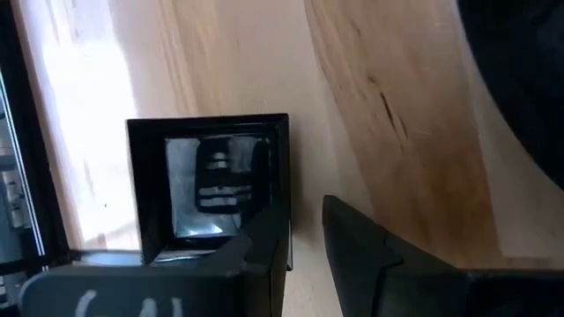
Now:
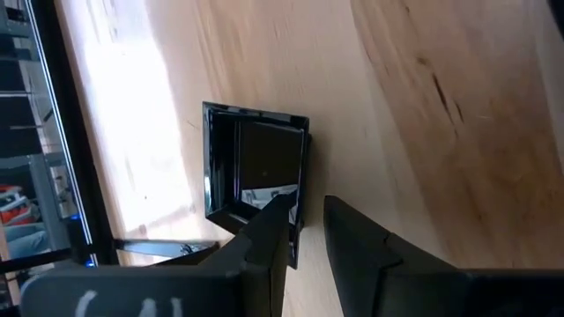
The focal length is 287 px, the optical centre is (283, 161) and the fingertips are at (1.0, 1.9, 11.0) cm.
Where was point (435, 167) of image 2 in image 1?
[384, 178]
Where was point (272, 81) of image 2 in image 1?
[235, 90]
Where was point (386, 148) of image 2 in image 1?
[340, 161]
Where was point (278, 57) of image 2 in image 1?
[240, 67]
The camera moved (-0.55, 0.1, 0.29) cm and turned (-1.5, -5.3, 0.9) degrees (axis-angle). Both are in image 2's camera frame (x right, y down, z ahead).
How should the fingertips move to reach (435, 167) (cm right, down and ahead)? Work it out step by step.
Match in image 1: (384, 178)
Lens distortion: small
With the camera's turn undone = (384, 178) rotated by (1.5, 5.3, -0.9) degrees = (415, 169)
Parallax in x = 415 - 435 = -20 px
Pixels from centre = 415 - 283 = 132 px
Depth = (focal length × move right - pixels from centre × move ahead) / parallax = (287 × (-0.55) - 132 × 0.29) / (-20) = (-157.85 - 38.28) / (-20) = -196.13 / (-20) = 9.8 cm
Right of the camera = (x - centre x) × depth / focal length = (435 - 283) × 9.8 / 287 = 5.2 cm
Down from the camera = (y - centre y) × depth / focal length = (167 - 161) × 9.8 / 287 = 0.2 cm
From the fingertips = (right, down, depth) - fingertips = (5.2, 0.2, 9.8) - (1.0, 1.9, 11.0) = (4.2, -1.7, -1.2) cm
Is that point where the fingertips would close? no
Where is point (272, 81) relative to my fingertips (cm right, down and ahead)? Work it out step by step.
Match in image 1: (235, 90)
Lens distortion: small
With the camera's turn undone = (235, 90) rotated by (1.5, 5.3, -0.9) degrees = (261, 83)
Parallax in x = 261 - 272 = -11 px
Pixels from centre = 261 - 283 = -22 px
Depth = (focal length × move right - pixels from centre × move ahead) / parallax = (287 × (-0.55) - (-22) × 0.29) / (-11) = (-157.85 - (-6.38)) / (-11) = -151.47 / (-11) = 13.8 cm
Right of the camera = (x - centre x) × depth / focal length = (272 - 283) × 13.8 / 287 = -0.5 cm
Down from the camera = (y - centre y) × depth / focal length = (81 - 161) × 13.8 / 287 = -3.8 cm
From the fingertips = (right, down, depth) - fingertips = (-0.5, -3.8, 13.8) - (1.0, 1.9, 11.0) = (-1.5, -5.7, 2.8) cm
Is that point where the fingertips would close? no
